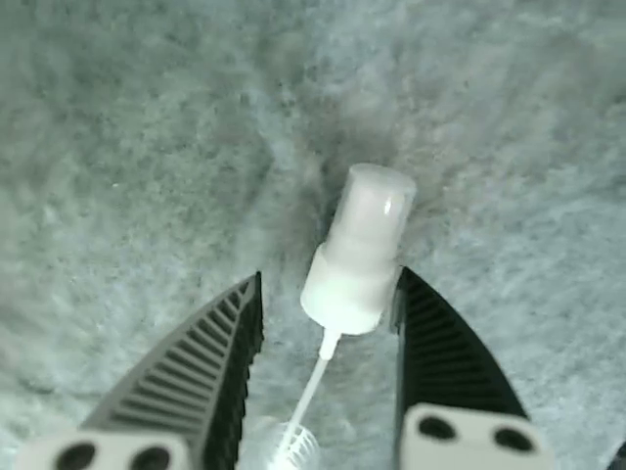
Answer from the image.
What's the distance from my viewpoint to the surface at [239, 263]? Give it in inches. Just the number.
5
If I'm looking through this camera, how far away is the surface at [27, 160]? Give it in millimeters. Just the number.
113
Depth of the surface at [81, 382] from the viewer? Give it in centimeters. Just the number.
15
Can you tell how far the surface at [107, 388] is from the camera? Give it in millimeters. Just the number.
154
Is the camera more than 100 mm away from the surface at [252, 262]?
yep
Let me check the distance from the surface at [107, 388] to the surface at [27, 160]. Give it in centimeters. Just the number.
8
